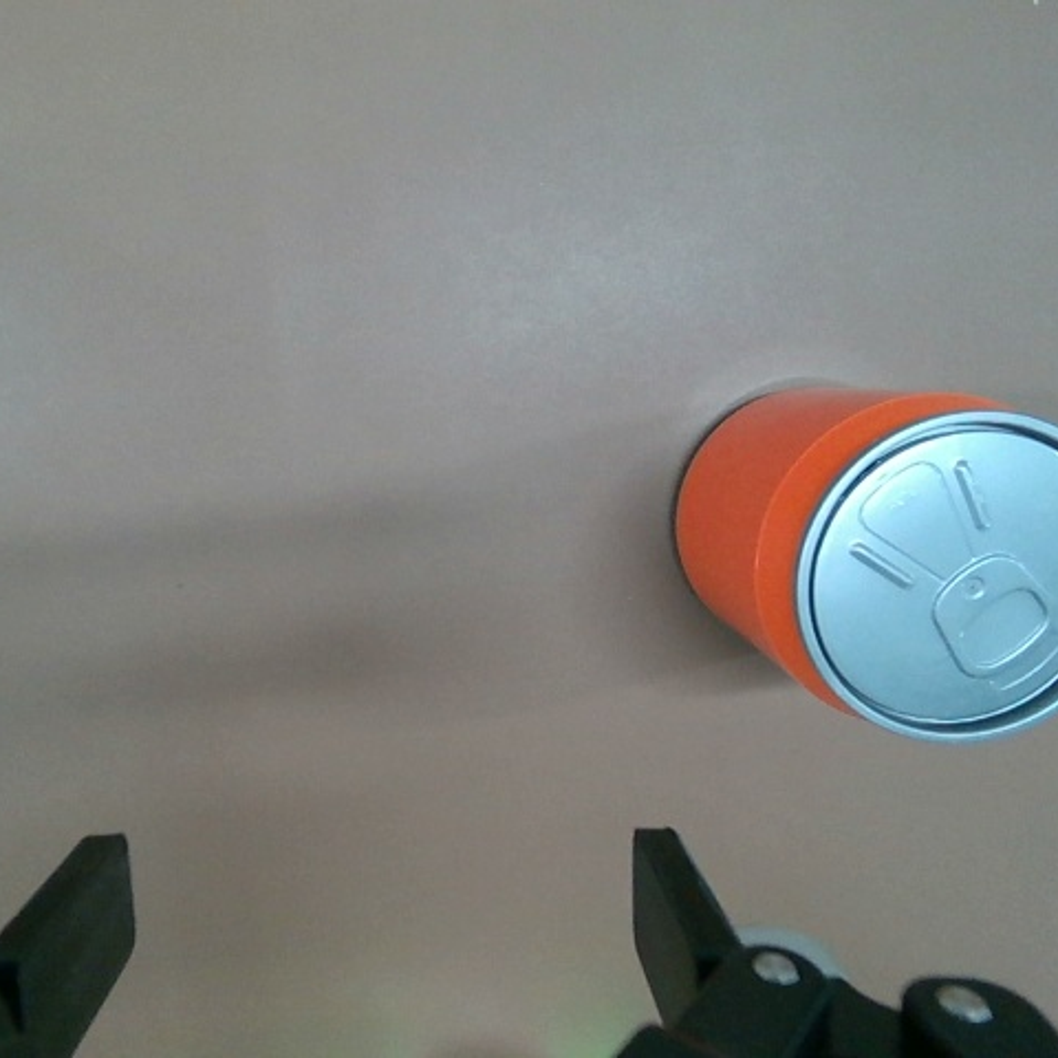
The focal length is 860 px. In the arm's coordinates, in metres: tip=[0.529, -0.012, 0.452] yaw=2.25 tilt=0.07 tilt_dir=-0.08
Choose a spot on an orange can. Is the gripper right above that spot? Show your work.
Orange can: pixel (909, 567)
Spot straight below the gripper: (447, 511)
Gap right in the picture ~ 0.229 m
Gap up in the picture ~ 0.000 m
Picture right, in the arm's axes = (cos(yaw), sin(yaw)) = (cos(2.25), sin(2.25)) = (-0.628, 0.778)
Picture up, in the arm's axes = (-sin(yaw), cos(yaw)) = (-0.778, -0.628)
Move = gap right * picture right + gap up * picture up = 0.229 * (-0.628, 0.778) + 0.000 * (-0.778, -0.628) = (-0.144, 0.178) m
New position = tip + move = (0.529, -0.012) + (-0.144, 0.178) = (0.385, 0.166) m
Distance to move = sqrt((-0.144)**2 + 0.178**2) = 0.229 m
Lined up (within 0.02 m)? 0.229 >= 0.02, so no
